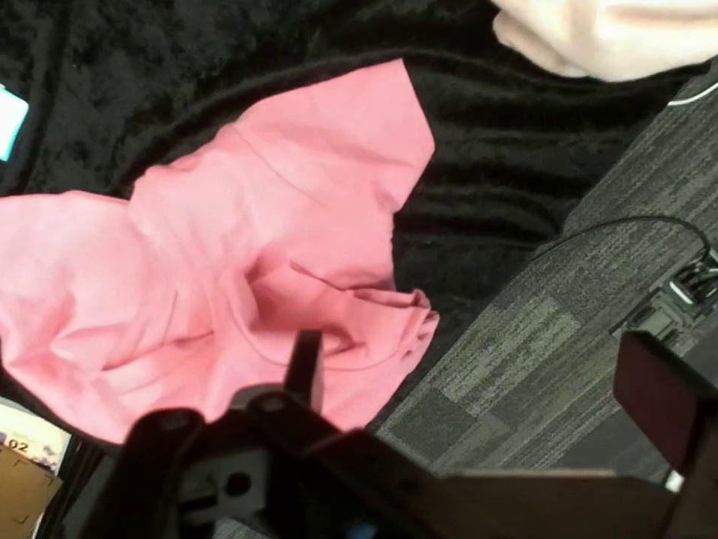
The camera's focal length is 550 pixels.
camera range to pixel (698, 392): 0.123 metres
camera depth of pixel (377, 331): 0.257 metres
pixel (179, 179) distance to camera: 0.248 metres
